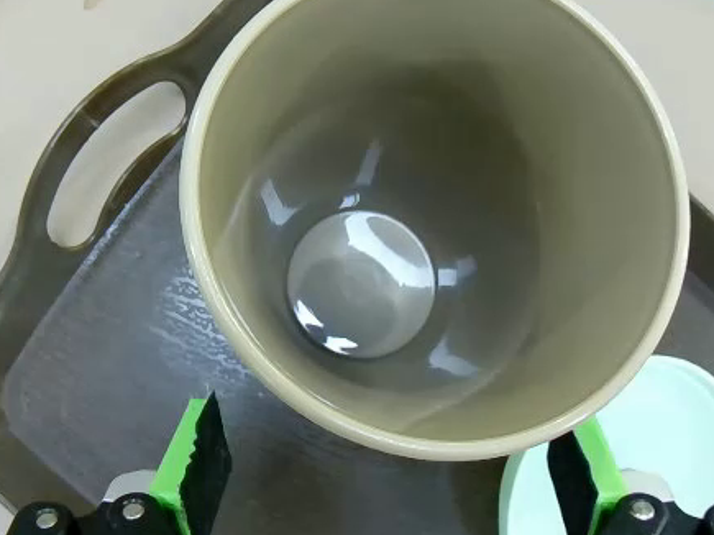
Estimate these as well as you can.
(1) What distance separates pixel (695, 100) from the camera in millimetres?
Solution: ~286 millimetres
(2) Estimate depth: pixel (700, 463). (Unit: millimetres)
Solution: ~219 millimetres
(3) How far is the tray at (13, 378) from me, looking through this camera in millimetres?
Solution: ~232 millimetres
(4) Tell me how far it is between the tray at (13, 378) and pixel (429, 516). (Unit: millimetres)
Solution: ~192 millimetres
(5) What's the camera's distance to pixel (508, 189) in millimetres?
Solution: ~136 millimetres
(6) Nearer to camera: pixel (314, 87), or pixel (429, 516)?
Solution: Pixel (314, 87)
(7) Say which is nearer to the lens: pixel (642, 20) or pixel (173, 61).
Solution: Pixel (173, 61)
